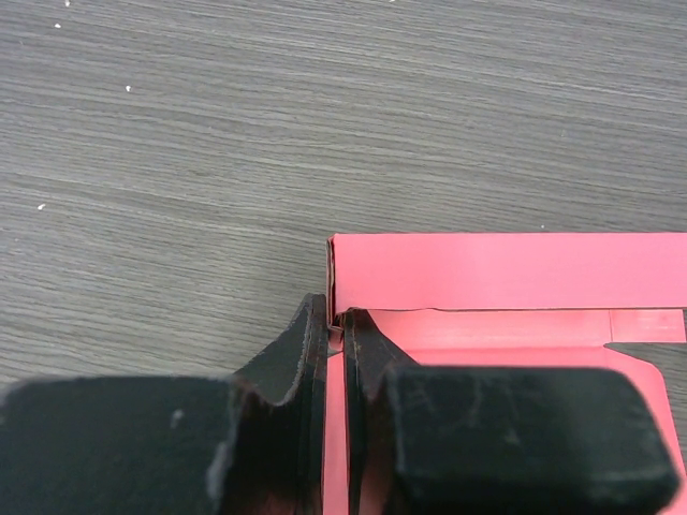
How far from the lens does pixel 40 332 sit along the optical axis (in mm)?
186

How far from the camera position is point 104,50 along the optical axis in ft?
0.713

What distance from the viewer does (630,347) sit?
7.36 inches

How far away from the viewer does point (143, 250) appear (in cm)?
19.5

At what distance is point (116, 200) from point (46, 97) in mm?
69

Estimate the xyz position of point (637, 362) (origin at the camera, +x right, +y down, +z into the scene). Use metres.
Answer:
(0.130, 0.045, 0.185)

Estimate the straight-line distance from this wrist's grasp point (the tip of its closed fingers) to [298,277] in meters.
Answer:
0.048

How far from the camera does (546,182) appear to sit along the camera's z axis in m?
0.205

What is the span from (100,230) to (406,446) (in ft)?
0.671

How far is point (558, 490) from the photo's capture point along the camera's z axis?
29 millimetres

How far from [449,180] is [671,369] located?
0.130 m

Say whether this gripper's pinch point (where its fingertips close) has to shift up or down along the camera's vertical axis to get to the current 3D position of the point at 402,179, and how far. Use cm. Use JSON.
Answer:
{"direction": "up", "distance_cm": 5.7}

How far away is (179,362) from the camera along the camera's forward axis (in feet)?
0.604

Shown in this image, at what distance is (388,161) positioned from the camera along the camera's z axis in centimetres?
20.6

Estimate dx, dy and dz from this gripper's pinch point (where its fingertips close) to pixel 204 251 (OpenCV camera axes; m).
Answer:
(-0.062, -0.022, 0.046)

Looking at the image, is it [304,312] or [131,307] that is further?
[131,307]

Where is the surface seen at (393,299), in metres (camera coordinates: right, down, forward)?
(0.013, 0.010, 0.109)

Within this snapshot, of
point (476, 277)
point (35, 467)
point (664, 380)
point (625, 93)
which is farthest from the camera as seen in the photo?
point (625, 93)

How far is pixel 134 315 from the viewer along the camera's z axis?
0.617 feet

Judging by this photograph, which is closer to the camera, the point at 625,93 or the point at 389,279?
the point at 389,279

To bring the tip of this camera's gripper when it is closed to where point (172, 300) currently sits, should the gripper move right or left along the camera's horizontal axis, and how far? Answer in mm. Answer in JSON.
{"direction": "left", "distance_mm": 74}

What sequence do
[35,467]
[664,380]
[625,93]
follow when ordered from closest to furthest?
[35,467] → [664,380] → [625,93]

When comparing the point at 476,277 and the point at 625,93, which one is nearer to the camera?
the point at 476,277

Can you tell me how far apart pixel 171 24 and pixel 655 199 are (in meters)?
0.263

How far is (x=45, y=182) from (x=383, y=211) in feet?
0.537

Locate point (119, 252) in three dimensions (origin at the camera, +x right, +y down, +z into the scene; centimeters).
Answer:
(-10.4, -0.3, 19.4)

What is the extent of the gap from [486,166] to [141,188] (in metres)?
0.168
